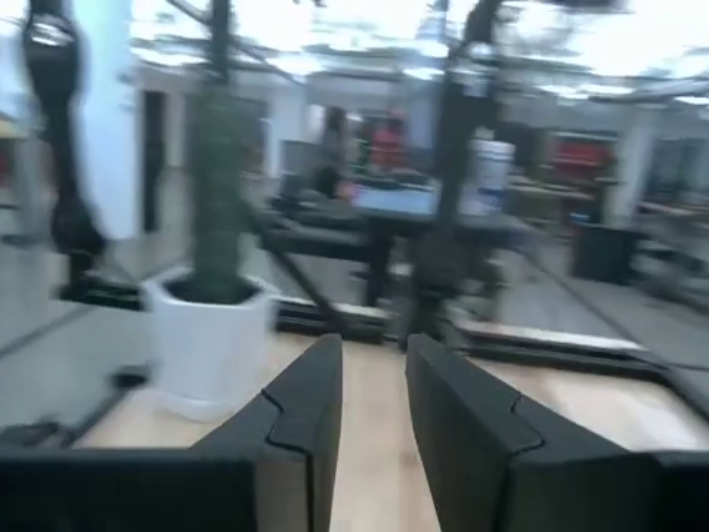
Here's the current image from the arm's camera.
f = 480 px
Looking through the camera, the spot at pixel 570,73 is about 412 cm away.
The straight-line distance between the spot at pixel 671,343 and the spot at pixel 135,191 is 467 cm.
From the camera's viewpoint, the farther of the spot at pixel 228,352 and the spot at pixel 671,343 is the spot at pixel 671,343.
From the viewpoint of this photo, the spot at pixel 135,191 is 445 cm away.
